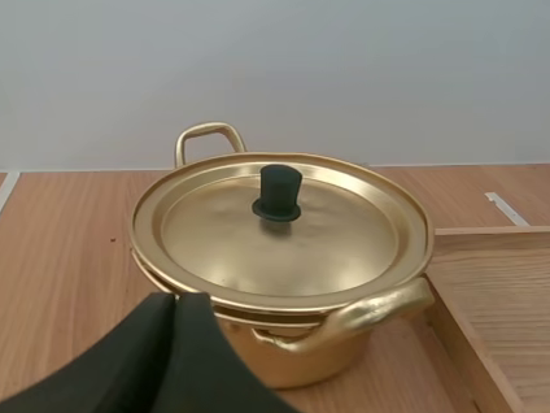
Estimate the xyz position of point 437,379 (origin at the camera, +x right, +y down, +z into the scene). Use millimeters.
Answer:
(92, 99, 300)

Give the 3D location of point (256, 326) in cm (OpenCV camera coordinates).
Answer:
(-0.9, 5.4, 23.1)

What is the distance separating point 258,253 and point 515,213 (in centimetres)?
30.1

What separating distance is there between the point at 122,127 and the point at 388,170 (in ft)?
0.88

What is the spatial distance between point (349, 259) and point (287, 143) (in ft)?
0.83

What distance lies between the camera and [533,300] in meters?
0.35

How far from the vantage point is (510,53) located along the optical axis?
49.1 cm

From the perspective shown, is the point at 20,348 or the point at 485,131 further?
the point at 485,131

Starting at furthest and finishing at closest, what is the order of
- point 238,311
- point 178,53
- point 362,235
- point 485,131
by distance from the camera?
point 485,131 → point 178,53 → point 362,235 → point 238,311

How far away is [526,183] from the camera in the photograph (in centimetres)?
52.0

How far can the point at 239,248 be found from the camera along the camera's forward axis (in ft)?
0.88

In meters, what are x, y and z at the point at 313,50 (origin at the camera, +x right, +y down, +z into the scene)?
(0.034, -0.142, 0.456)

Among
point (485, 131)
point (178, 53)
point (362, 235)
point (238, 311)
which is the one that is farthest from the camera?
point (485, 131)

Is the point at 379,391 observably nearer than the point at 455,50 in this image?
Yes

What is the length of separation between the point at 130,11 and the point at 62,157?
0.16 metres

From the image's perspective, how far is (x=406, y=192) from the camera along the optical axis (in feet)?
1.07

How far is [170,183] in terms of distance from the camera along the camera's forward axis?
1.083ft

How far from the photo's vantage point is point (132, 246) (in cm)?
26.8

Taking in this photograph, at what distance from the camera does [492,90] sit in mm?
508

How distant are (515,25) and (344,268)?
346 mm

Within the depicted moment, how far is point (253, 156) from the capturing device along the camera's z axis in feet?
1.20

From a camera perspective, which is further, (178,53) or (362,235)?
(178,53)

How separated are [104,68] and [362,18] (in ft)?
0.76
